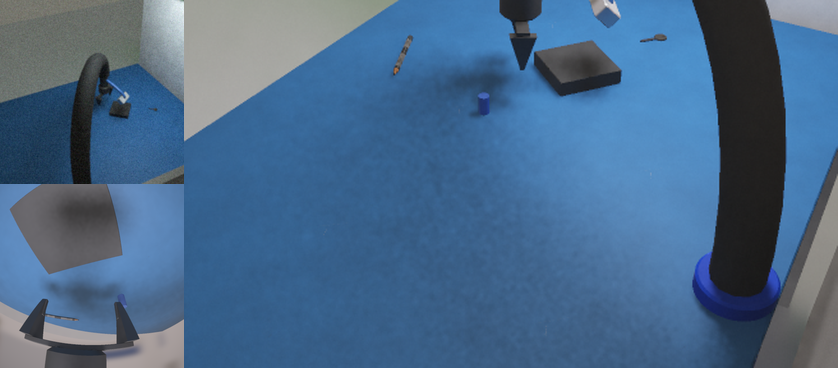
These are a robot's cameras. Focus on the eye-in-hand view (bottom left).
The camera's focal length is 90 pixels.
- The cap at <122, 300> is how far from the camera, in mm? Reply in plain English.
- In this image, the depth of the cap at <122, 300> is roughly 179 mm.
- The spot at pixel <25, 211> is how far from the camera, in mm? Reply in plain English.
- In this image, the depth of the spot at pixel <25, 211> is roughly 59 mm.
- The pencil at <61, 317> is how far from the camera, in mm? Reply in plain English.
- In this image, the depth of the pencil at <61, 317> is roughly 265 mm.
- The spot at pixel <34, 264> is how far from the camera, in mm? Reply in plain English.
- In this image, the depth of the spot at pixel <34, 264> is roughly 132 mm.
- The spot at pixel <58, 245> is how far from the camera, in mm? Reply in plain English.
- In this image, the depth of the spot at pixel <58, 245> is roughly 90 mm.
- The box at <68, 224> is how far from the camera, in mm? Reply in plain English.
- In this image, the depth of the box at <68, 224> is roughly 76 mm.
